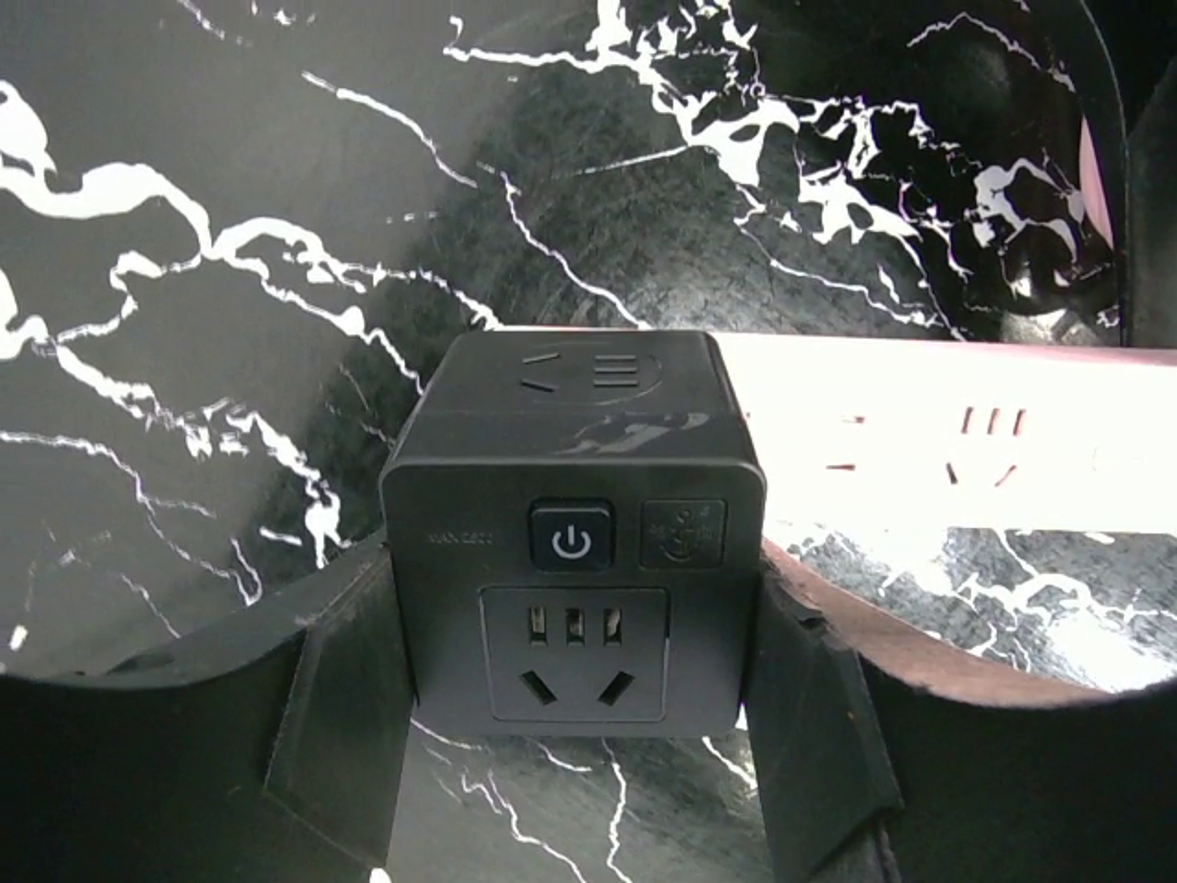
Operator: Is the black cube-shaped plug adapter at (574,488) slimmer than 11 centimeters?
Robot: Yes.
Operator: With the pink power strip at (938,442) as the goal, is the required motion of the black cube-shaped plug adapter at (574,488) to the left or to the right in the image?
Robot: Right.
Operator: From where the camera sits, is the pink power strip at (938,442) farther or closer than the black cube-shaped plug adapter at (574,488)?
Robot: Farther.
